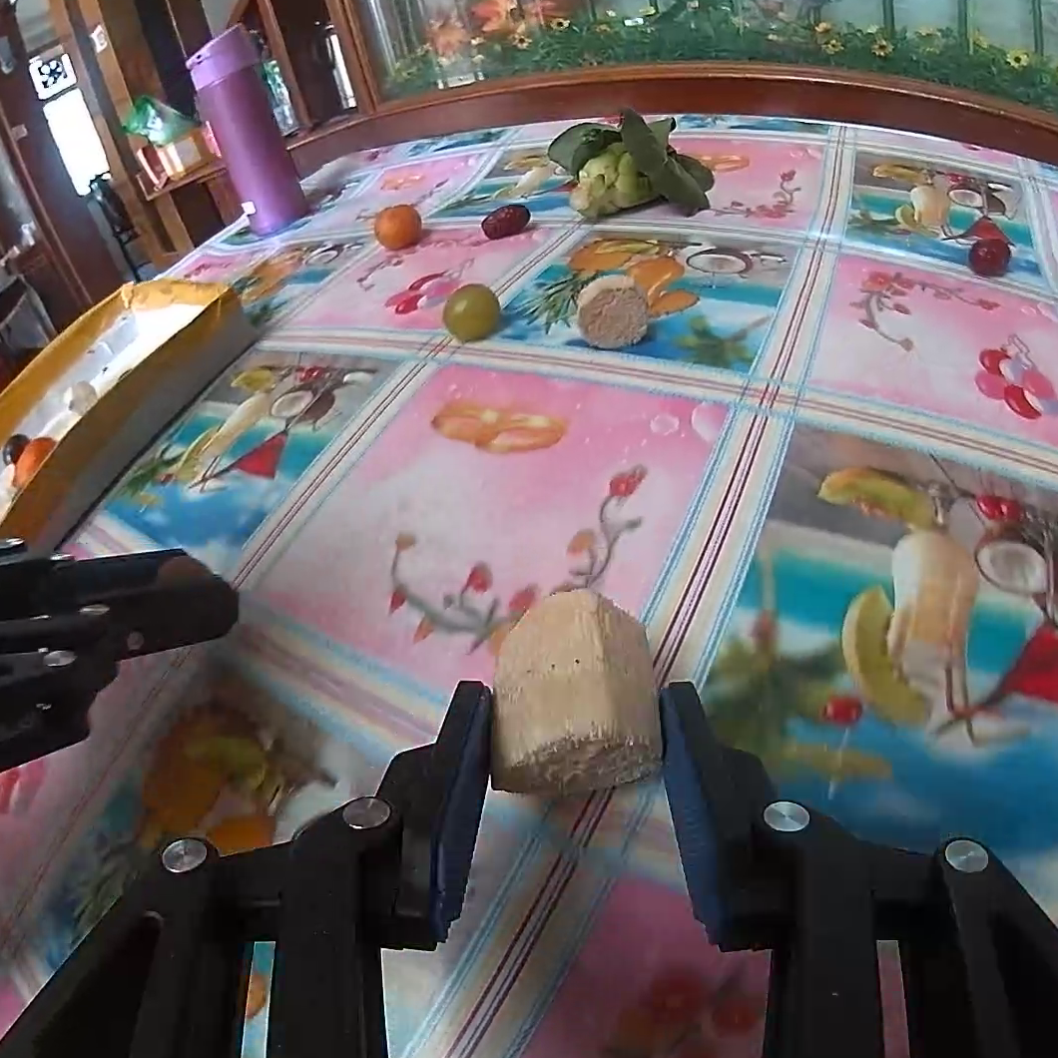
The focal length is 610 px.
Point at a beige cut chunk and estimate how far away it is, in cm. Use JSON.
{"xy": [575, 682], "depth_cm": 10.5}
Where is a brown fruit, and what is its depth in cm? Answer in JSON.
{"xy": [398, 227], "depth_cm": 35.0}
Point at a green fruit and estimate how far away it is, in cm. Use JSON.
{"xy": [470, 312], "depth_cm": 24.9}
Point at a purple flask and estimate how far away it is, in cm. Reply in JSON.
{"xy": [232, 96], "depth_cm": 38.7}
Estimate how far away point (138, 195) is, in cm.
163.6
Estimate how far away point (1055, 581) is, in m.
0.137
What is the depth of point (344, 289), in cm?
33.8
